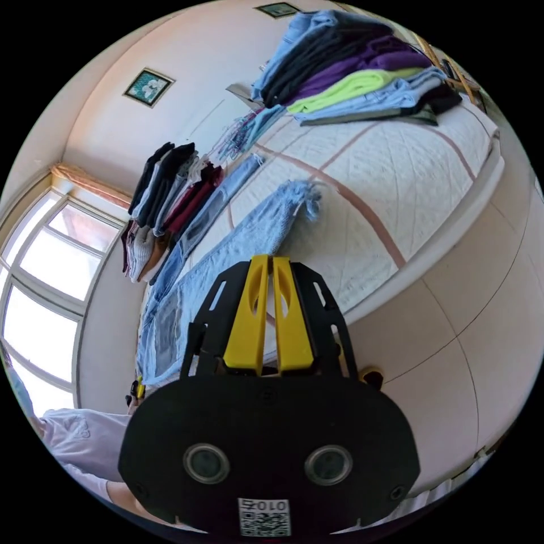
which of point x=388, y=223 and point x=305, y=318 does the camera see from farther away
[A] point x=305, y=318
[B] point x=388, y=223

[B] point x=388, y=223

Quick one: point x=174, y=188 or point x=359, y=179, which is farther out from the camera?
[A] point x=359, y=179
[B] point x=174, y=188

[B] point x=174, y=188

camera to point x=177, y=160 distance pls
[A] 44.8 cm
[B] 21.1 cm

[A] 44.8 cm

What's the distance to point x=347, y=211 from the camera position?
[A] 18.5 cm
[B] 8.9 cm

[A] 18.5 cm

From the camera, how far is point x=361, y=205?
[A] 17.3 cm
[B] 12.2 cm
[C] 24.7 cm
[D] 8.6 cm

[A] 17.3 cm

